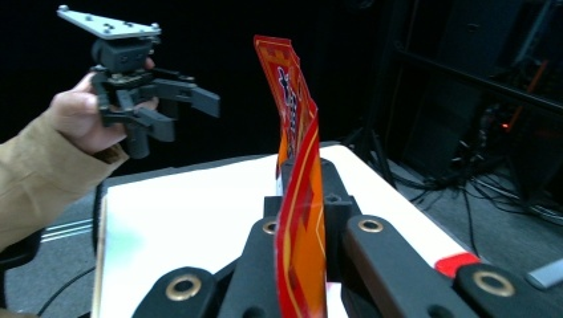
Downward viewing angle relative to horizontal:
35°
